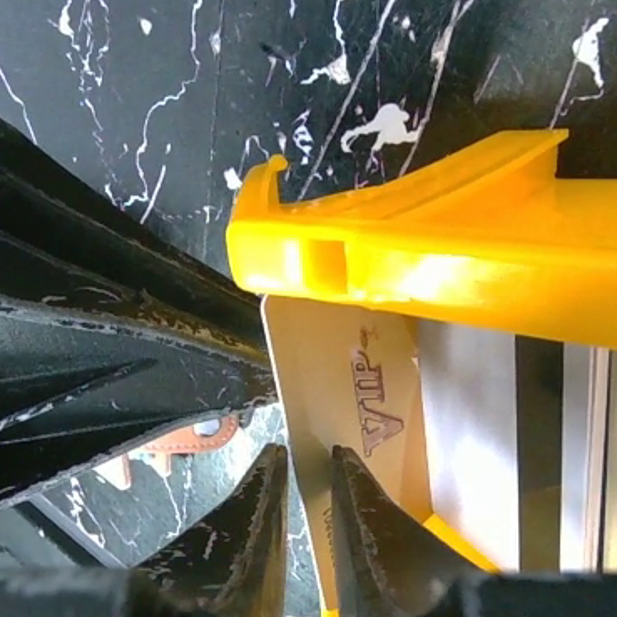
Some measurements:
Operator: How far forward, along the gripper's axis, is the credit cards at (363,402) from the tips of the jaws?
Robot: ~9 mm
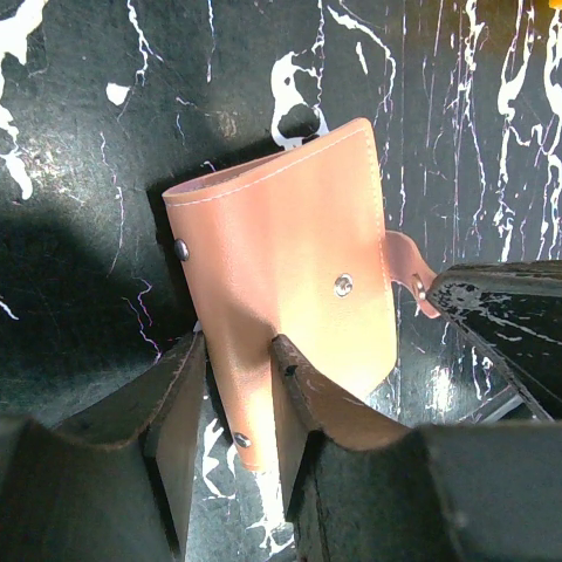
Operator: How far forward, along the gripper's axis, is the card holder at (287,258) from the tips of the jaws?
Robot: ~15 mm
